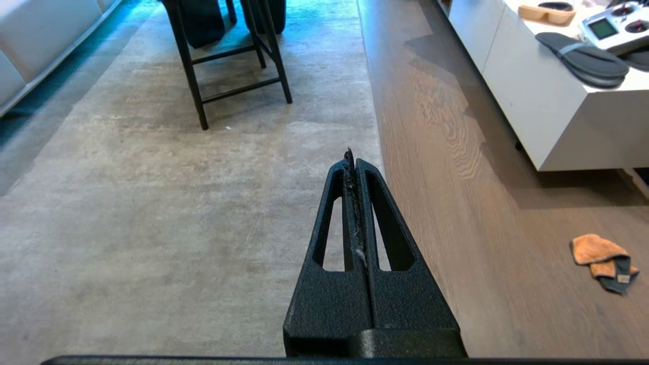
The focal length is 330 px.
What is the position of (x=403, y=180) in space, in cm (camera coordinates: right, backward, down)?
(28.6, -119.5, -2.2)

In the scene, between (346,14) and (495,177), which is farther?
(346,14)

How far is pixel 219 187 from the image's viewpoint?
3.976 ft

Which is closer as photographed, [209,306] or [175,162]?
[209,306]

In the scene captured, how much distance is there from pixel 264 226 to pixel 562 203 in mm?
1003

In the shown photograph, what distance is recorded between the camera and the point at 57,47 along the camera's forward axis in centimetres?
166.3

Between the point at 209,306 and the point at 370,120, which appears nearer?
the point at 209,306

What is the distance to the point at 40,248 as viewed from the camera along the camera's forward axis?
1.079 meters

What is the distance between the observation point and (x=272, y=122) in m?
1.442

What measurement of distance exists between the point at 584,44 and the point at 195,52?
5.874 ft

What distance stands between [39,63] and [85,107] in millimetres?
291

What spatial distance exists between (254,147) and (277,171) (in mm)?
174

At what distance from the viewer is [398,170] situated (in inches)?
48.27

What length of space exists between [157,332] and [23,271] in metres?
0.524

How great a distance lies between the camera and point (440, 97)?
1.520 m

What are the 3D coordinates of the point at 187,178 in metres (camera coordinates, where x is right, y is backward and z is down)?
(-0.521, -1.250, -0.033)

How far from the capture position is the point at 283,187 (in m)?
1.197

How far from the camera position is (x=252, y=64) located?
1771mm

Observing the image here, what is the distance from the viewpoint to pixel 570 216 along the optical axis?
1064 mm

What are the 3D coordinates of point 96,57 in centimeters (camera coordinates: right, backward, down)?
(-134.0, -191.6, -76.0)

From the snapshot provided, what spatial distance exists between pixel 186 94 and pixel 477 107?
137.4 centimetres

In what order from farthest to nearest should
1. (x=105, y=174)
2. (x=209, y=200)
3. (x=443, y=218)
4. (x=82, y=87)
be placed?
(x=82, y=87) > (x=105, y=174) > (x=209, y=200) > (x=443, y=218)

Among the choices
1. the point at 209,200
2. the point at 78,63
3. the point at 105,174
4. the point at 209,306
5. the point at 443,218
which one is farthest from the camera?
the point at 78,63
